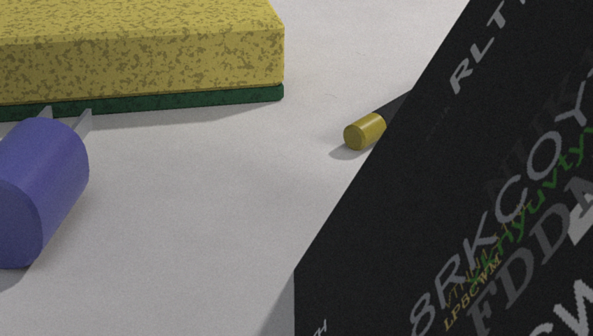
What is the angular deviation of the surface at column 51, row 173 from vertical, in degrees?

29°.

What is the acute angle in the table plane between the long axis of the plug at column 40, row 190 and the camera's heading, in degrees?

7°.

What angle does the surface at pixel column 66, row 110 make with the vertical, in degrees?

0°.

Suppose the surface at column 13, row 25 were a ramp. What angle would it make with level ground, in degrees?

0°.

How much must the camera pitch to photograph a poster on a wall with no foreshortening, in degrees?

28°.

